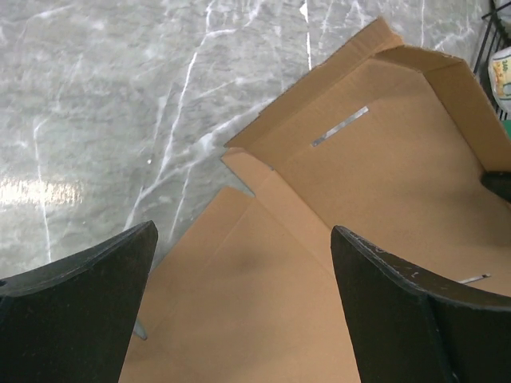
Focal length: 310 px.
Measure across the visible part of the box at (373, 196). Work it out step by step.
Physical span ≈ 25.9 cm
Edge pixels: (146, 326), (499, 125)
Span in pixels = √((499 - 146)² + (326 - 125)²) = 406 px
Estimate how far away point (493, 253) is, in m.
0.251
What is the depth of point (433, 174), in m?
0.237
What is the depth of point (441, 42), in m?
0.452
